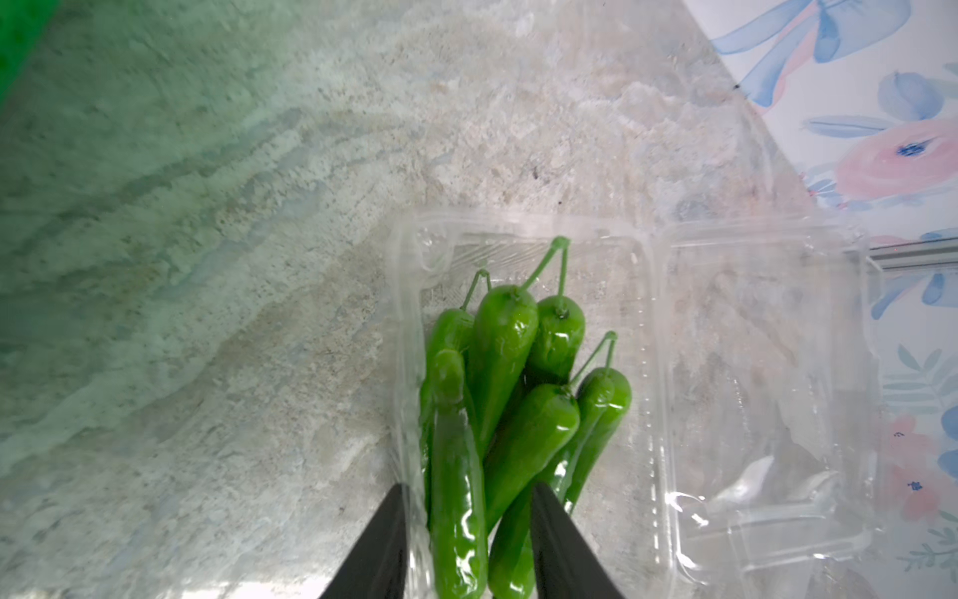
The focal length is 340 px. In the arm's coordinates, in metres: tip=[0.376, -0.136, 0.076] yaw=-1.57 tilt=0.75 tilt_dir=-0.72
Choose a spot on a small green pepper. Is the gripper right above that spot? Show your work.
Small green pepper: pixel (540, 427)
Spot straight below the gripper: (428, 459)
Gap right in the image ~ 0.036 m
Gap up in the image ~ 0.010 m
Image right, in the arm's axes = (cos(yaw), sin(yaw)) = (cos(-1.57), sin(-1.57)) = (0.001, -1.000)
Image up, in the arm's axes = (-sin(yaw), cos(yaw)) = (1.000, 0.001)
Move = gap right * image right + gap up * image up = 0.036 * (0.001, -1.000) + 0.010 * (1.000, 0.001) = (0.010, -0.036) m
New position = tip + move = (0.376, -0.136) + (0.010, -0.036) = (0.386, -0.172) m
Length of the move = sqrt(0.010**2 + (-0.036)**2) = 0.037 m
Lined up (within 0.02 m)? 0.037 >= 0.02, so no
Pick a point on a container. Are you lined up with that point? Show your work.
Container: pixel (730, 485)
Spot straight below the gripper: (428, 459)
Gap right in the image ~ 0.300 m
Gap up in the image ~ -0.085 m
Image right, in the arm's axes = (cos(yaw), sin(yaw)) = (cos(-1.57), sin(-1.57)) = (0.001, -1.000)
Image up, in the arm's axes = (-sin(yaw), cos(yaw)) = (1.000, 0.001)
Move = gap right * image right + gap up * image up = 0.300 * (0.001, -1.000) + (-0.085) * (1.000, 0.001) = (-0.085, -0.300) m
New position = tip + move = (0.376, -0.136) + (-0.085, -0.300) = (0.291, -0.436) m
Length of the move = sqrt((-0.085)**2 + (-0.300)**2) = 0.312 m
Lined up (within 0.02 m)? 0.312 >= 0.02, so no
